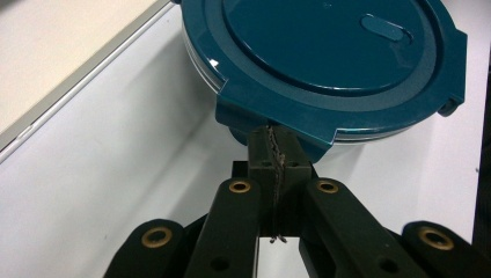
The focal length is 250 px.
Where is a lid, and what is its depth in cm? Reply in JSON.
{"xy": [338, 68], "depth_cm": 10.2}
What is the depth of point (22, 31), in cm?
17.2
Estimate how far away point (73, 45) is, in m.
0.17
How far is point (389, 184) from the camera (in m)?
0.17
